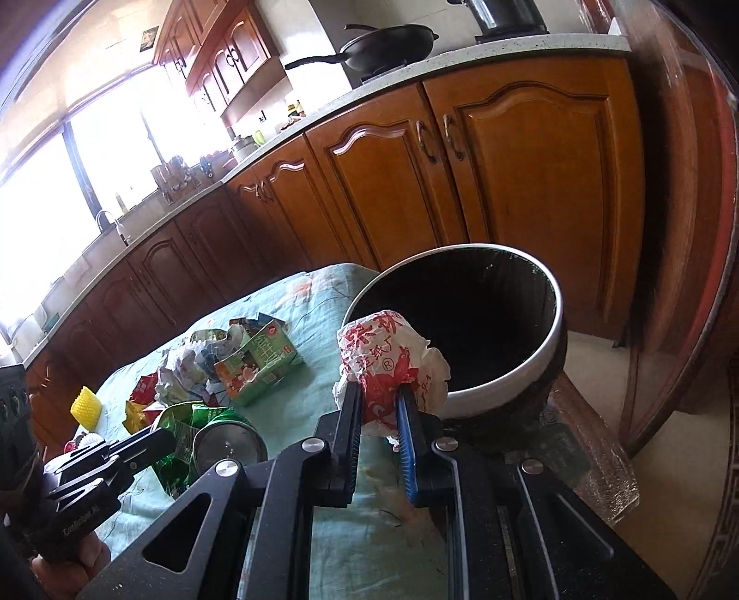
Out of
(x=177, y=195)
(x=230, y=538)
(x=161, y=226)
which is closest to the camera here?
(x=230, y=538)

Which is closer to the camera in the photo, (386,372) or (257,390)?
(386,372)

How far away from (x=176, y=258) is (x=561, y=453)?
5.532ft

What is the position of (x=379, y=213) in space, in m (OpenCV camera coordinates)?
(0.013, -0.312, 0.825)

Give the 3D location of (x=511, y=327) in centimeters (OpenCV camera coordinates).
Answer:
(15.7, 1.2, 30.5)

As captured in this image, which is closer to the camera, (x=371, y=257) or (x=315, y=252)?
(x=371, y=257)

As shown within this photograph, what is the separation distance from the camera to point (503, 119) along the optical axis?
1.384 ft

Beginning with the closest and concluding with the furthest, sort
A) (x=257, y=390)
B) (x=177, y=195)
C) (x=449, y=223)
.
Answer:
(x=257, y=390) < (x=449, y=223) < (x=177, y=195)

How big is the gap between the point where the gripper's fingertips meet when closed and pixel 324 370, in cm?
13.5

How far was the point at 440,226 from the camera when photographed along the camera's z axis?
0.72 metres

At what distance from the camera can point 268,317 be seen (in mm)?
354

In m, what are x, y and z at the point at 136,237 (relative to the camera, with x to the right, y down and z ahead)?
(-1.501, -0.504, 1.272)

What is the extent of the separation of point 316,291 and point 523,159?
0.48 metres

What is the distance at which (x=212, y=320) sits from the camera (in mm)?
481

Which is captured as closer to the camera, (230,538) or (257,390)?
(230,538)

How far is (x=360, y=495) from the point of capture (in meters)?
0.16

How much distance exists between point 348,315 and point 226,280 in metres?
1.46

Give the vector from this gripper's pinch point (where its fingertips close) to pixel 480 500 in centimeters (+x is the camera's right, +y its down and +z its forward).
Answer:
(2.3, 0.7, -7.5)

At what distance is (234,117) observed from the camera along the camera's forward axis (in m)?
1.47

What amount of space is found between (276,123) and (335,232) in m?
1.12

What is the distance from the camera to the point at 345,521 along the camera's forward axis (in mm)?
143

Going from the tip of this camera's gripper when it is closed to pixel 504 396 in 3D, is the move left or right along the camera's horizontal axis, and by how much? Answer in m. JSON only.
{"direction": "right", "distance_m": 0.082}

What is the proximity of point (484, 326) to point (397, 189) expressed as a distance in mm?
532

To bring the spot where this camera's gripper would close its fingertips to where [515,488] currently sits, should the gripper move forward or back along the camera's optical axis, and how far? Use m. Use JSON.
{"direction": "back", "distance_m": 0.069}

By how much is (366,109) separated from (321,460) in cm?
75.6

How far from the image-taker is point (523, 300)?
27.1cm

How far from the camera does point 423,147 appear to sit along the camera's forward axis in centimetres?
55.9
